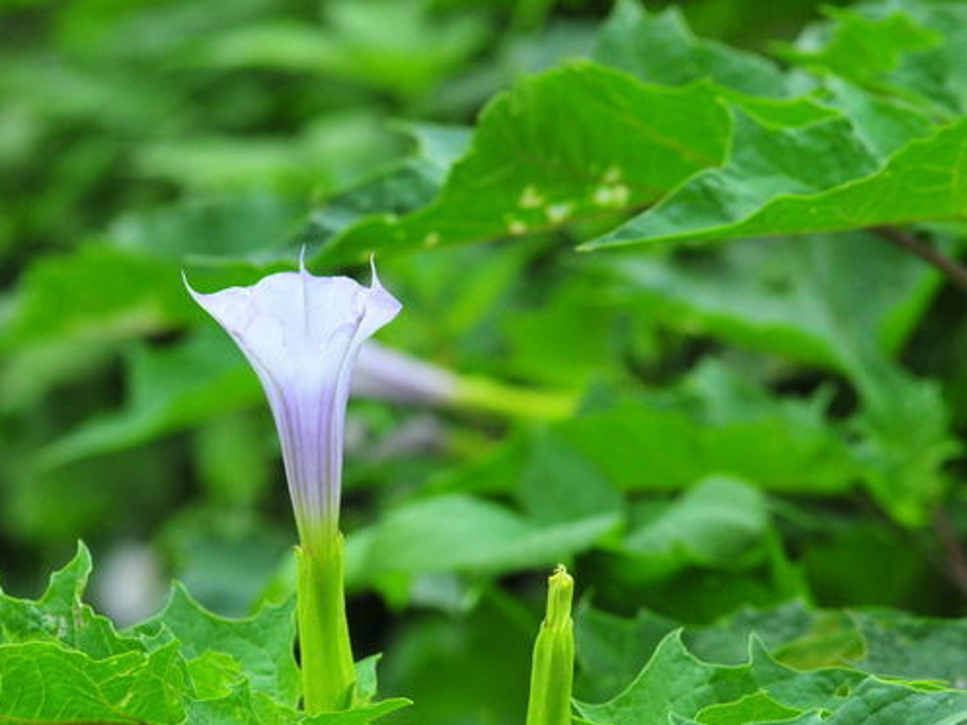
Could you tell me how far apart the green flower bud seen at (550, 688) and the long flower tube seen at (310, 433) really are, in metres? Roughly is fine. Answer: Straight line: 0.06 m.
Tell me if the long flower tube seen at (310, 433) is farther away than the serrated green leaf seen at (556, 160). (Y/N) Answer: N.
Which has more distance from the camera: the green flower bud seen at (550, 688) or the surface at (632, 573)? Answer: The farther one is the surface at (632, 573).
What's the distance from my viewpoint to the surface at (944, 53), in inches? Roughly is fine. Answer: Close to 21 in.
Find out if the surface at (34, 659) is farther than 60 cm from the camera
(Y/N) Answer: N.
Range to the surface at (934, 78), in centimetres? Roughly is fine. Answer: Roughly 53 cm.
